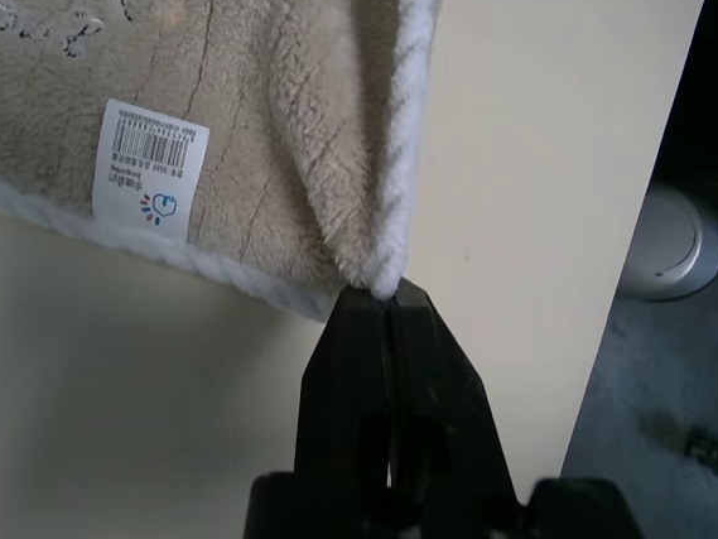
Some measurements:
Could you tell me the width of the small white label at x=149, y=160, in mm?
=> 24 millimetres
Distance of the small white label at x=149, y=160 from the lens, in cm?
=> 11.9 centimetres
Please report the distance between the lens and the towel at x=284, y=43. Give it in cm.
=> 12.2 centimetres
